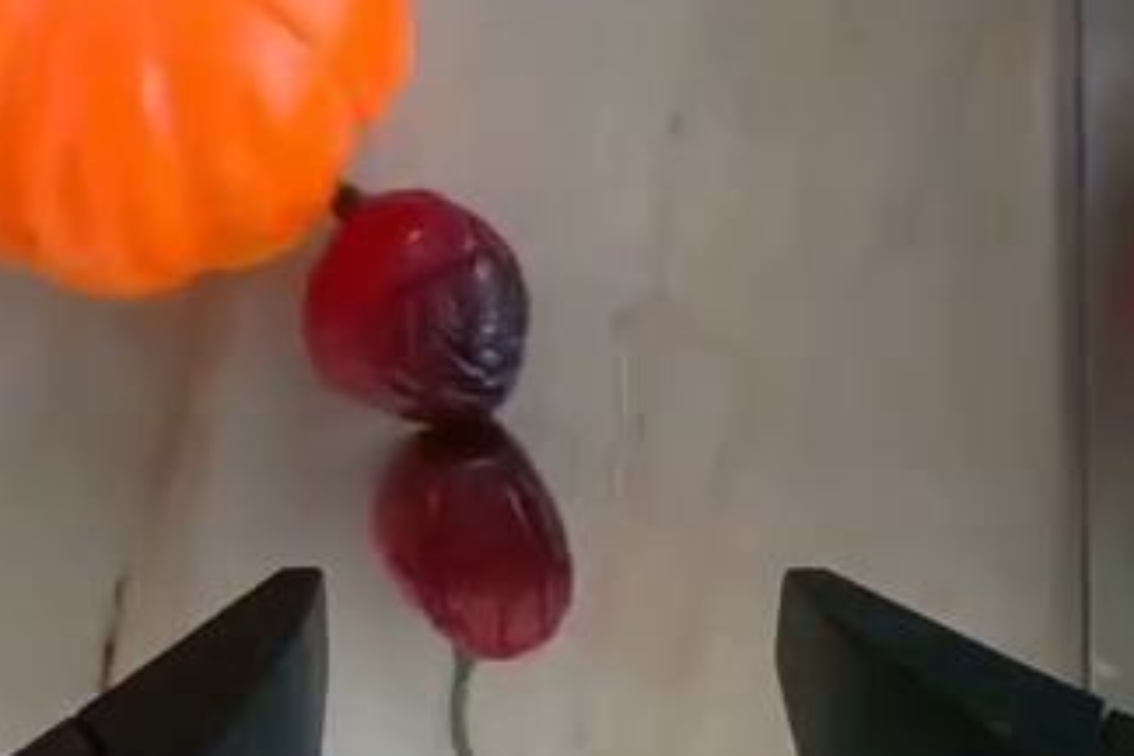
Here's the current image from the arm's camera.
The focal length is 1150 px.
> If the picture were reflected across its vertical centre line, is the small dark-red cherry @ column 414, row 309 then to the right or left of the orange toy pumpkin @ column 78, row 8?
left
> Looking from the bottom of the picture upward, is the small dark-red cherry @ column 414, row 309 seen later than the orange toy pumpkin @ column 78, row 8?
no
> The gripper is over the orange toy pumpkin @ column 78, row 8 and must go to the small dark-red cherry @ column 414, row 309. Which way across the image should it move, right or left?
right
